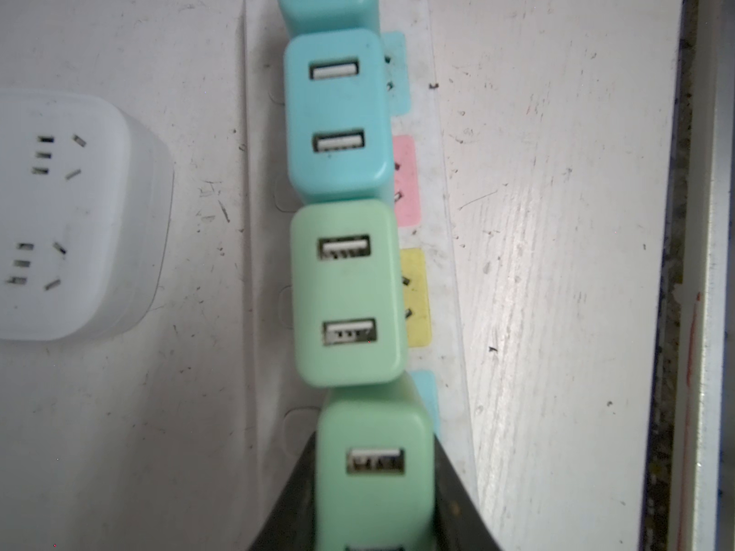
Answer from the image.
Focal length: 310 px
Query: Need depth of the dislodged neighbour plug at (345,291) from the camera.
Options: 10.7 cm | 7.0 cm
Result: 7.0 cm
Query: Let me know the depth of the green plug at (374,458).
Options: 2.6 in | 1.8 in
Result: 2.6 in
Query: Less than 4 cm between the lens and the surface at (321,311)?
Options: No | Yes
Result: No
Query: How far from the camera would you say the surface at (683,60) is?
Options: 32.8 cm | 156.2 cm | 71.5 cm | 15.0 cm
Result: 15.0 cm
